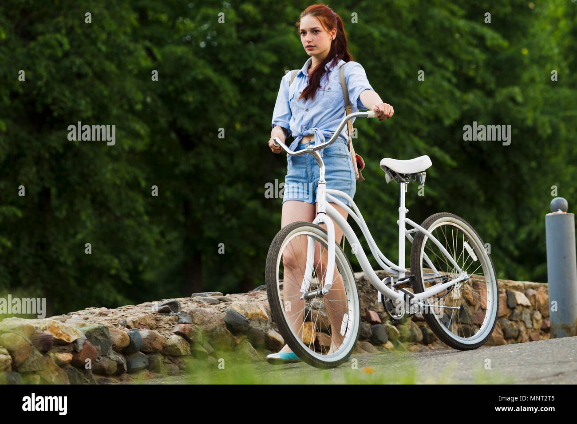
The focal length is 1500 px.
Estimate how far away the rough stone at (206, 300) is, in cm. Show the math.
Endpoints: (193, 300), (219, 300)
Physical span ≈ 19.3 cm
Apparent span = 219 - 193 = 26 px
Depth = focal length * physical span / apparent span = 1500 * 19.3 / 26 = 1113.5 cm
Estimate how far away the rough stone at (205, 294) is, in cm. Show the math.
Endpoints: (190, 295), (222, 293)
Physical span ≈ 26.0 cm
Apparent span = sqrt((222 - 190)^2 + (295 - 293)^2) = 32 px
Depth = focal length * physical span / apparent span = 1500 * 26.0 / 32 = 1218.8 cm
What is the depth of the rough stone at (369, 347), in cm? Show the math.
Endpoints: (361, 342), (377, 352)
Physical span ≈ 15.1 cm
Apparent span = sqrt((377 - 361)^2 + (352 - 342)^2) = 19 px
Depth = focal length * physical span / apparent span = 1500 * 15.1 / 19 = 1192.1 cm
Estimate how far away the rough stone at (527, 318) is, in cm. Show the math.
Endpoints: (524, 307), (528, 328)
Physical span ≈ 21.6 cm
Apparent span = sqrt((528 - 524)^2 + (328 - 307)^2) = 21 px
Depth = focal length * physical span / apparent span = 1500 * 21.6 / 21 = 1542.9 cm
